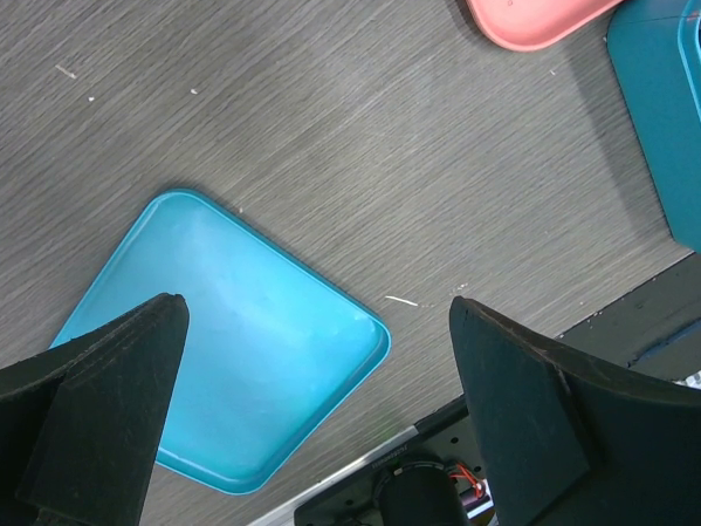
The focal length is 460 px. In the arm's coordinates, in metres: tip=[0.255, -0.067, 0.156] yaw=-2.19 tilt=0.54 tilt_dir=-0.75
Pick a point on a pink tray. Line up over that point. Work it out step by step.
Pink tray: at (526, 5)
Going straight down, the gripper lands at: (300, 200)
Offset right in the picture: about 0.126 m
Offset up in the picture: about 0.111 m
Picture right, in the arm's axes = (cos(yaw), sin(yaw)) = (cos(-2.19), sin(-2.19)) = (-0.580, -0.814)
Picture up, in the arm's axes = (-sin(yaw), cos(yaw)) = (0.814, -0.580)
Move = offset right * picture right + offset up * picture up = 0.126 * (-0.580, -0.814) + 0.111 * (0.814, -0.580) = (0.017, -0.167) m
Target = tip + move = (0.255, -0.067) + (0.017, -0.167) = (0.272, -0.234) m
Length of the move = sqrt(0.017^2 + (-0.167)^2) = 0.168 m
Lined up to begin with (within 0.02 m)? 0.168 >= 0.02, so no
